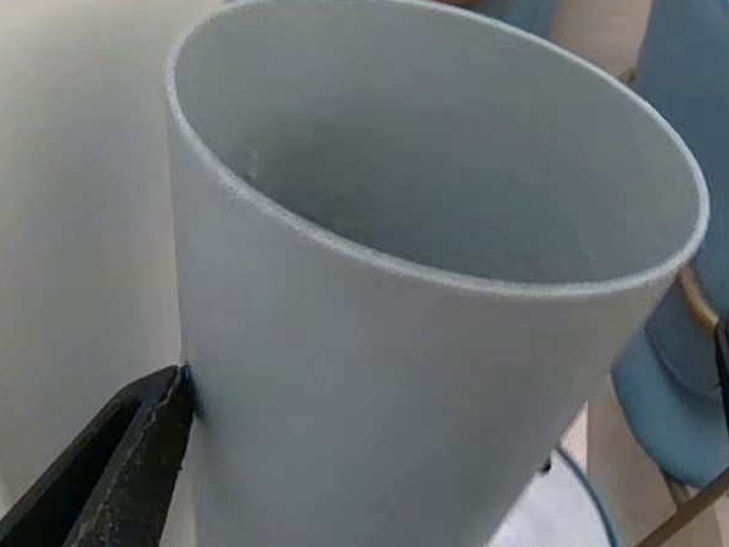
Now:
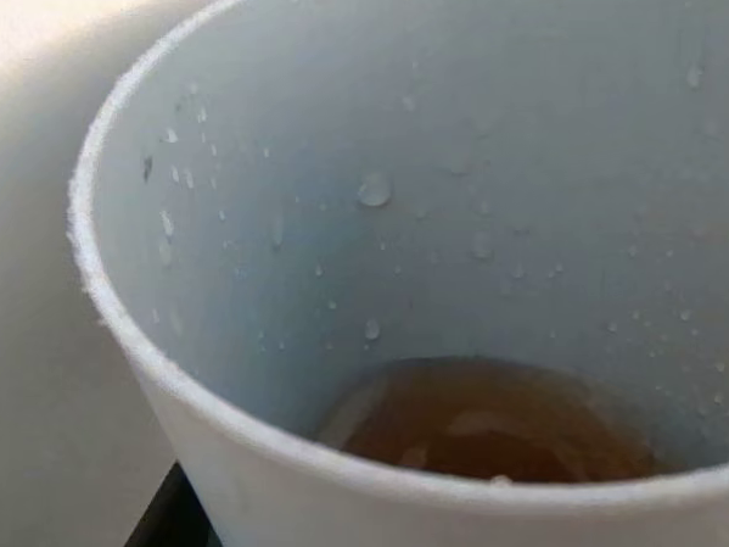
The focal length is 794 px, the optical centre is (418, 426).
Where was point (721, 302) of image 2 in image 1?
[513, 212]
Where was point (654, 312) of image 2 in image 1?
[477, 224]
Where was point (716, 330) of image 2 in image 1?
[513, 233]
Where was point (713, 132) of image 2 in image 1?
[493, 92]
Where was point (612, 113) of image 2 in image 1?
[432, 81]
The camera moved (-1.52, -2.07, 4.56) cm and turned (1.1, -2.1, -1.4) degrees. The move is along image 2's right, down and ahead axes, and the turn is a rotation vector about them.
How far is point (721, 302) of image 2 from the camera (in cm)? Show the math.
In image 1: (513, 212)
Lens distortion: small
Corrected for the turn = (513, 212) rotated by (-1.1, 2.1, 1.4) degrees = (547, 230)
Shift in x = 547 − 721 = -174 px
Pixels from centre = 547 − 418 = 129 px
Depth = (focal length × move right − pixels from centre × move ahead) / shift = (794 × (-1.52) − 129 × 4.56) / (-174) = (-1206.88 − 588.24) / (-174) = -1795.12 / (-174) = 10.3 cm
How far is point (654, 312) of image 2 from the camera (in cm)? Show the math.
In image 1: (477, 224)
Lens distortion: small
Corrected for the turn = (477, 224) rotated by (-1.1, 2.1, 1.4) degrees = (511, 241)
Shift in x = 511 − 654 = -143 px
Pixels from centre = 511 − 418 = 93 px
Depth = (focal length × move right − pixels from centre × move ahead) / shift = (794 × (-1.52) − 93 × 4.56) / (-143) = (-1206.88 − 424.08) / (-143) = -1630.96 / (-143) = 11.4 cm
